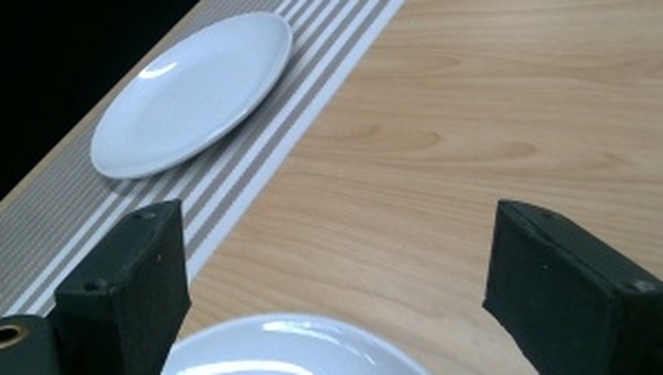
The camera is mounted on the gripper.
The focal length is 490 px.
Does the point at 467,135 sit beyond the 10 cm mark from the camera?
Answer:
Yes
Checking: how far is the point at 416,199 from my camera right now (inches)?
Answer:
9.7 in
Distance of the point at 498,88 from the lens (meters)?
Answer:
0.275 m
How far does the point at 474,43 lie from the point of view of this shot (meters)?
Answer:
0.311 m
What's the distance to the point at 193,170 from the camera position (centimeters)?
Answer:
35.2 cm
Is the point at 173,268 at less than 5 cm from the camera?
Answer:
No
